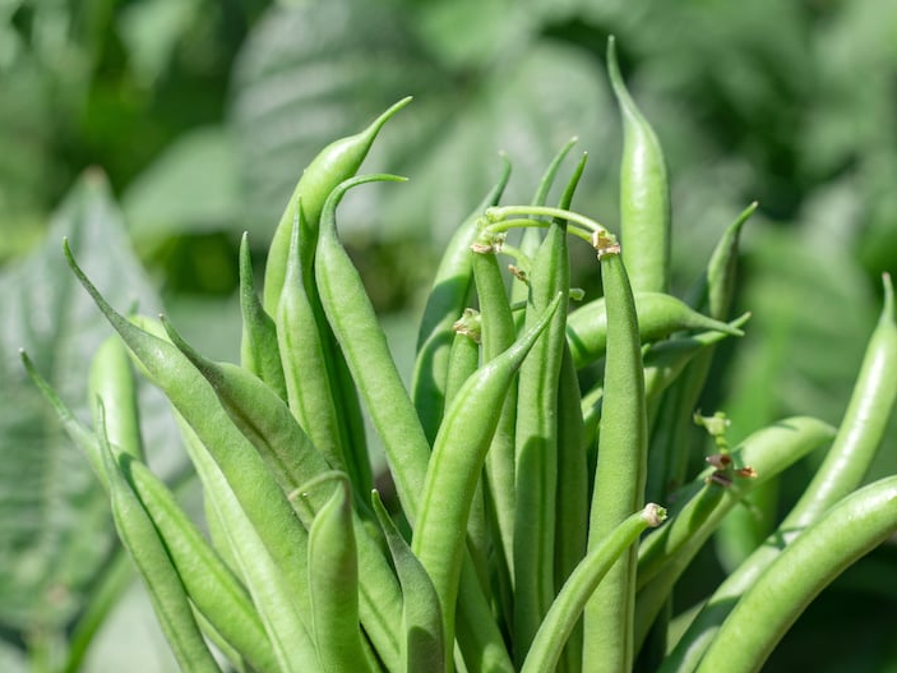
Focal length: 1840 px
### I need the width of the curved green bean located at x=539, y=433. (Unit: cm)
0.7 cm

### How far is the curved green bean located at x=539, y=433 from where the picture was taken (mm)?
343 mm

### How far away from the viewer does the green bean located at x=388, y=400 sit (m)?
0.345 m

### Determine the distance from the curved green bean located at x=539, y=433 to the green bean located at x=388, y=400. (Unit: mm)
29 mm

